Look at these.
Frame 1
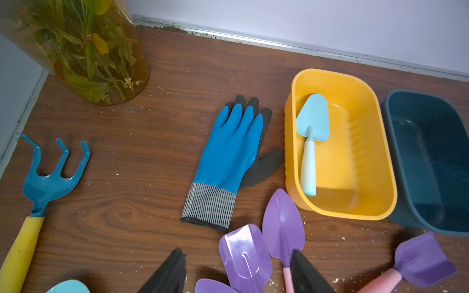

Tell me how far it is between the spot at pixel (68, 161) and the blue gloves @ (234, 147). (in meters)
0.277
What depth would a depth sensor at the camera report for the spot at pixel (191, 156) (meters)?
0.300
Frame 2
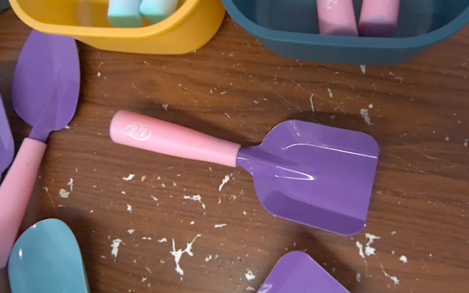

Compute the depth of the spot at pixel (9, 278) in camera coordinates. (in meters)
0.309
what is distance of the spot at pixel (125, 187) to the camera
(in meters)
0.291
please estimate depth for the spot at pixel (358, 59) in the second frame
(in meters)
0.218
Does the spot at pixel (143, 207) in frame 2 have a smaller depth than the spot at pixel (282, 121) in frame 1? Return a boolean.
true
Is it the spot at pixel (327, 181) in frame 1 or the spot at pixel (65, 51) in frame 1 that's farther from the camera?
spot at pixel (327, 181) in frame 1
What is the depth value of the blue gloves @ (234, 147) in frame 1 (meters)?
0.296
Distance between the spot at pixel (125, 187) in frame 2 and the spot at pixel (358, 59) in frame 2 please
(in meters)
0.214
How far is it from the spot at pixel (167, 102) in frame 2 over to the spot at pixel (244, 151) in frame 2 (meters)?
0.086
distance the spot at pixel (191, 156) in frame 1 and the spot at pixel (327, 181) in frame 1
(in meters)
0.260
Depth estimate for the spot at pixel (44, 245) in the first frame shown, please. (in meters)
0.235
